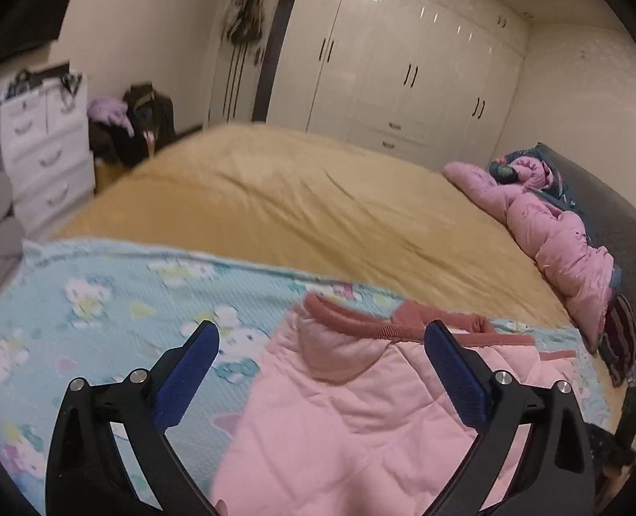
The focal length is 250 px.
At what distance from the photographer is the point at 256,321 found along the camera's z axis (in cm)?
33.2

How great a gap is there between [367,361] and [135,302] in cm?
31.8

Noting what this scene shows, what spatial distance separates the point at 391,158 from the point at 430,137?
1.211 metres

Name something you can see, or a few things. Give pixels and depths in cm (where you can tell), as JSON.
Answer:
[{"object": "crumpled pink duvet", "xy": [559, 236]}, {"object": "dark headboard", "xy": [609, 207]}, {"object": "mustard-yellow bedspread", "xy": [300, 207], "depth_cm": 60.8}, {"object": "ribbed band", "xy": [362, 322]}]

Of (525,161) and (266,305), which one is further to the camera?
(525,161)

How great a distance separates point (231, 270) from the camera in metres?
0.391

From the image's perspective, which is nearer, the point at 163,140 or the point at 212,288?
the point at 212,288

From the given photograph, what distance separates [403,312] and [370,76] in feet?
7.502

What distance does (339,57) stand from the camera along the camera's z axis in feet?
5.625

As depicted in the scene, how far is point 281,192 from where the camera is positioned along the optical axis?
654 mm

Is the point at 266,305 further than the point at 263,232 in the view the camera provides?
No

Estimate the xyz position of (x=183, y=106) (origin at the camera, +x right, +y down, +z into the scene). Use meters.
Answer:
(-1.463, -1.641, 2.093)

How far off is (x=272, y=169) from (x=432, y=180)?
92.5cm

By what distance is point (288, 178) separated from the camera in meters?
0.748

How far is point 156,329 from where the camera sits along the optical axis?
27.3cm

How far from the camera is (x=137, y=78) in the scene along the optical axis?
120.4 centimetres

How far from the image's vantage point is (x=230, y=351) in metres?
0.287

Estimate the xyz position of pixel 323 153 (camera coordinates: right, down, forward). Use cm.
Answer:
(2.5, -48.4, 109.7)
